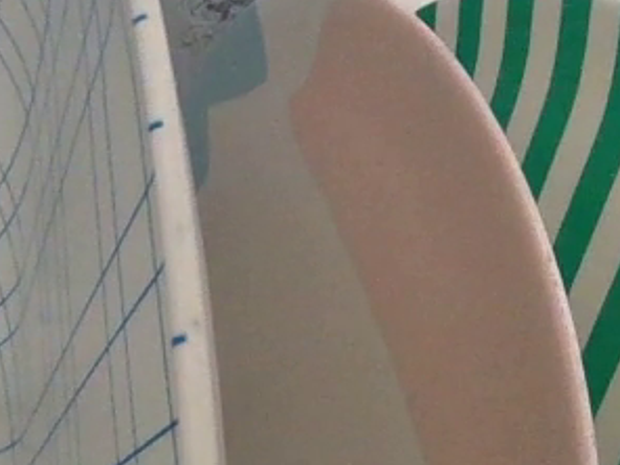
- Is pixel [384, 24] or pixel [202, 158] the nearer one?
- pixel [384, 24]
- Camera distance of pixel [325, 340] (centimetres)?
- 18.2 centimeters
- Camera distance of the cream plate seen at [413, 394] (centimetres)?
- 15.1 centimeters
